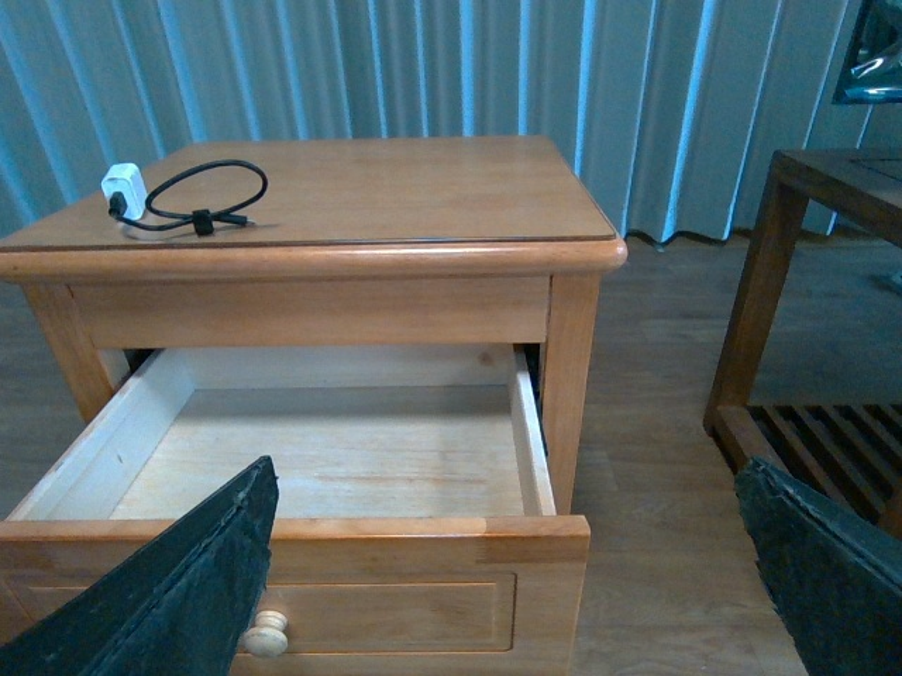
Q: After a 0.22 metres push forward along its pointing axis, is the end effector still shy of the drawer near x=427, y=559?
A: no
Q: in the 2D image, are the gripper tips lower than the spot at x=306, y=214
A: Yes.
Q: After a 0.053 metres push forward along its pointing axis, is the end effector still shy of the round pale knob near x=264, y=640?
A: yes
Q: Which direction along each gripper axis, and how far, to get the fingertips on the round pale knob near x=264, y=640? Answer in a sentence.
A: Move the gripper 0.11 metres left, 0.23 metres down and 0.11 metres forward.
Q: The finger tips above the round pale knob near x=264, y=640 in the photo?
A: Yes.
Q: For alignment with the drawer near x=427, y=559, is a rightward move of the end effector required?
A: no
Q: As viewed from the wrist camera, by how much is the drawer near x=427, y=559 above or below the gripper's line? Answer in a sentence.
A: The drawer near x=427, y=559 is 0.18 metres down.
